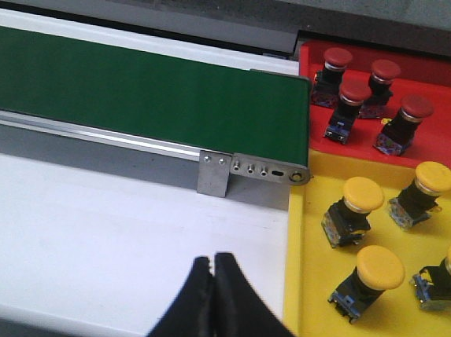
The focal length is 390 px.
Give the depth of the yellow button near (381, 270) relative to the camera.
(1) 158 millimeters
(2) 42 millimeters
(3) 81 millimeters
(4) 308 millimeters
(4)
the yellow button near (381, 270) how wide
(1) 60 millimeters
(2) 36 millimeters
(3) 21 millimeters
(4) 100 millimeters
(2)
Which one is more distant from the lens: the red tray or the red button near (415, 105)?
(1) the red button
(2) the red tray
(2)
